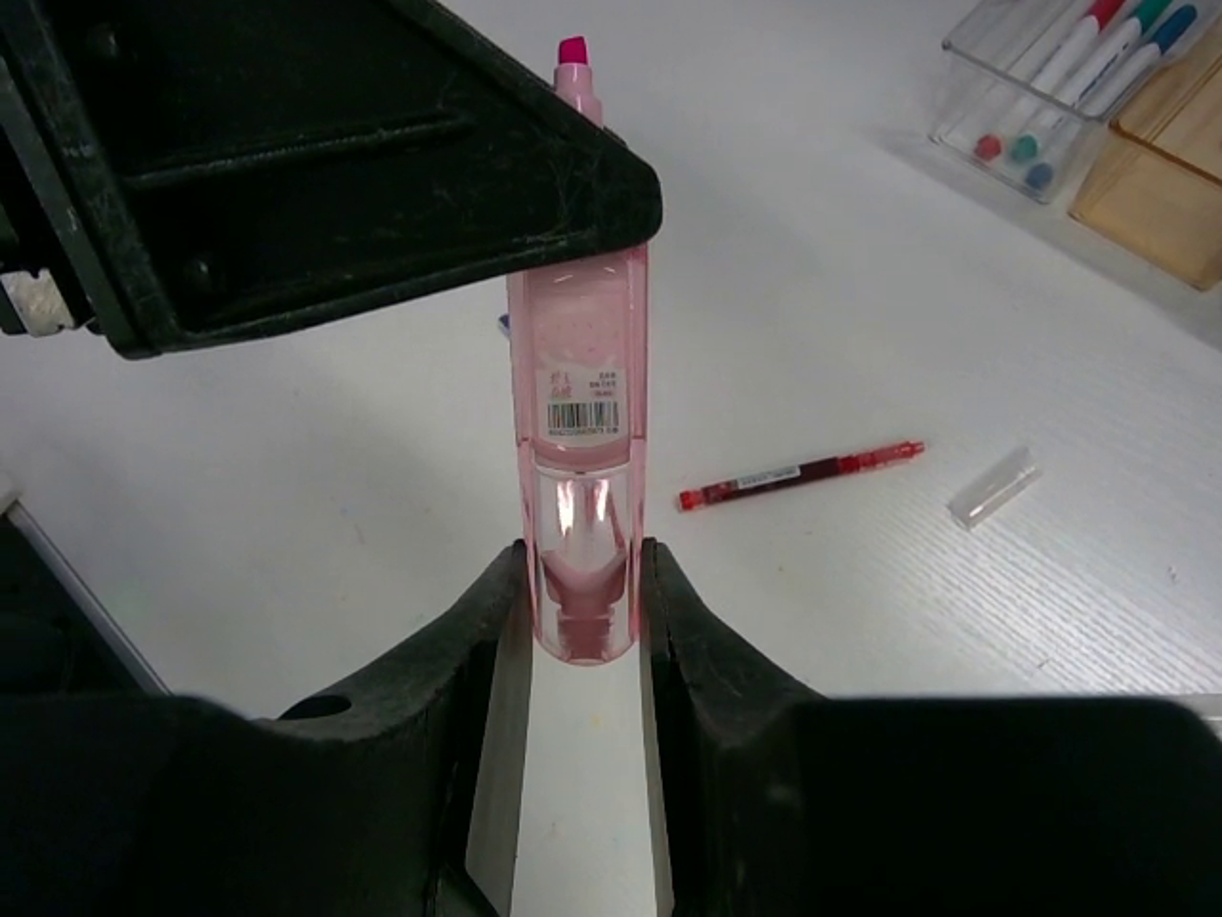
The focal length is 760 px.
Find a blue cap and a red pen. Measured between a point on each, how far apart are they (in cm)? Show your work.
Blue cap: pixel (1169, 33), depth ≈ 37.7 cm
Red pen: pixel (766, 482), depth ≈ 35.5 cm
Difference in the image plane ≈ 30.7 cm
Depth difference = 37.7 − 35.5 = 2.2 cm
Distance = √(difference in the image plane² + depth difference²) = √(30.7² + 2.2²) = 30.8 cm
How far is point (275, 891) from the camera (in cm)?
4.4
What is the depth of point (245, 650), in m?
0.393
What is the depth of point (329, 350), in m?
0.436
